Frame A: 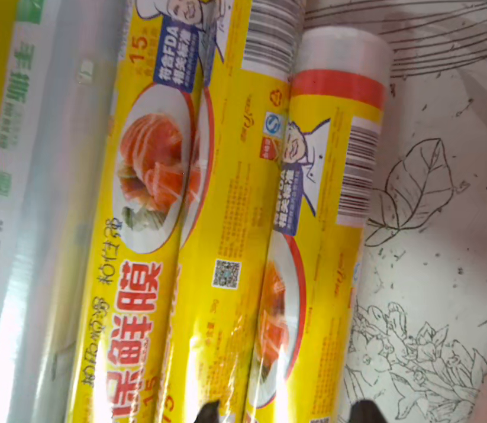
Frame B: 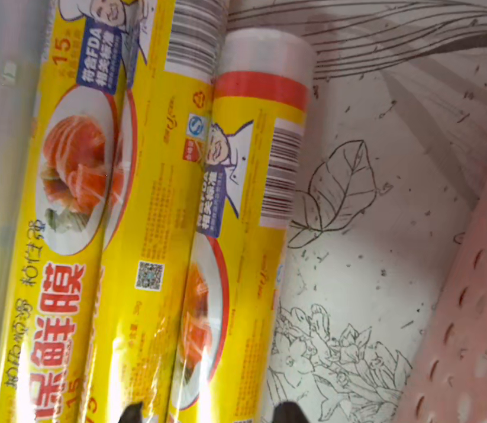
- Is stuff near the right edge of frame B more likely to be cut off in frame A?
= yes
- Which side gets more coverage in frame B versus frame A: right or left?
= right
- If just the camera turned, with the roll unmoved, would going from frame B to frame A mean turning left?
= yes
